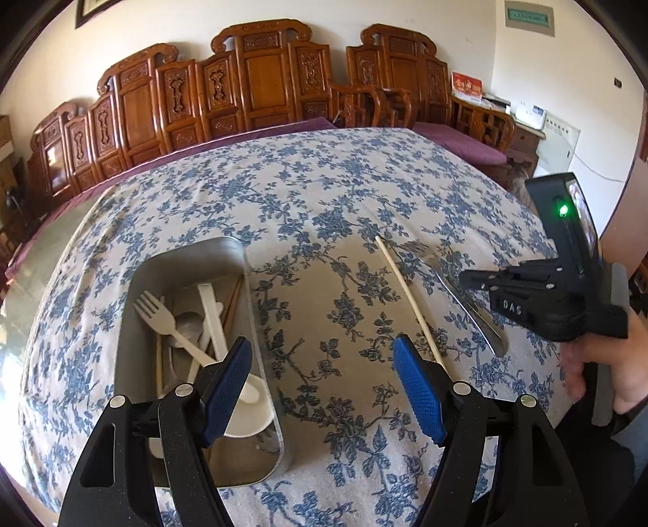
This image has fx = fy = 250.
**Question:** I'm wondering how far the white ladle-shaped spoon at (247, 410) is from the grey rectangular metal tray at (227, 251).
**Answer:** Around 15.1 cm, point to point.

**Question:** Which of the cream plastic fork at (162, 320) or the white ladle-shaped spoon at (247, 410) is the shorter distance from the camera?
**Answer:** Should be the white ladle-shaped spoon.

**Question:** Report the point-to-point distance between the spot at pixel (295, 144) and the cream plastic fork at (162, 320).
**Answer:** Roughly 51.6 cm in a straight line.

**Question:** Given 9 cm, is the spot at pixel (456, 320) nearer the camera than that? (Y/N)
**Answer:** N

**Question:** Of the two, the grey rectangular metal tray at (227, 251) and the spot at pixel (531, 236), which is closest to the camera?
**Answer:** The grey rectangular metal tray at (227, 251) is the nearer one.

